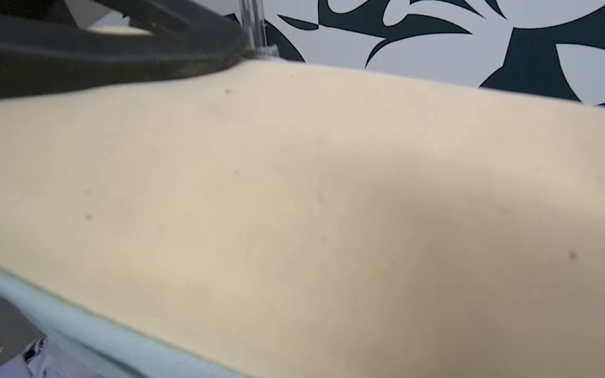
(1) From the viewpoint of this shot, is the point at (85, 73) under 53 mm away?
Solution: No
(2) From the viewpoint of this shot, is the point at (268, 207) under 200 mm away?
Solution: Yes
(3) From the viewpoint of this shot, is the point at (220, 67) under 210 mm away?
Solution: Yes
